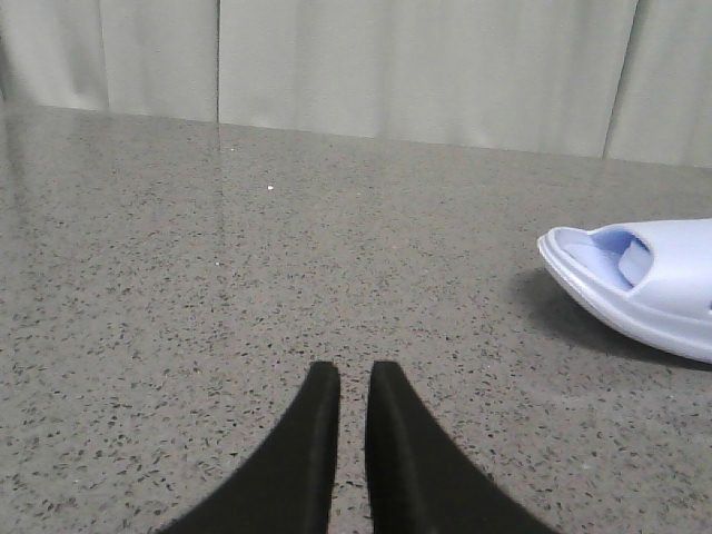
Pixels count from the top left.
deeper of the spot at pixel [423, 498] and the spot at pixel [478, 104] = spot at pixel [478, 104]
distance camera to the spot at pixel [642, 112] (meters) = 0.61
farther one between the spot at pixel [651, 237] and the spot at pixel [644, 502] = spot at pixel [651, 237]
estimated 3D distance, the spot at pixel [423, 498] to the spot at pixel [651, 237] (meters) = 0.26
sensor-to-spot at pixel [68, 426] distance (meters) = 0.20
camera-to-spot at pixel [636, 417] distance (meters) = 0.24
